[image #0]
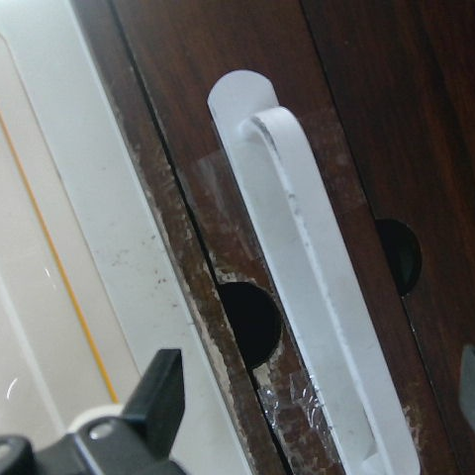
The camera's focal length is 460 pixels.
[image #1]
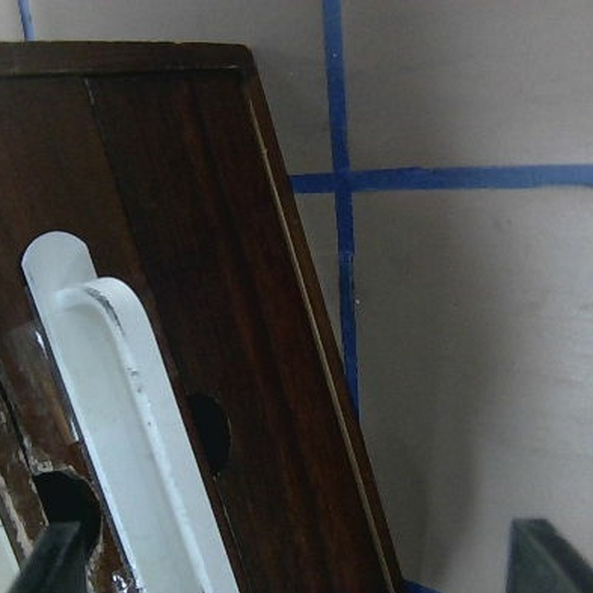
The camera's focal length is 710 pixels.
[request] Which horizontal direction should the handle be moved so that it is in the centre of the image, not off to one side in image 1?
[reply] right
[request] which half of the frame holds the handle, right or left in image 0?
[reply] right
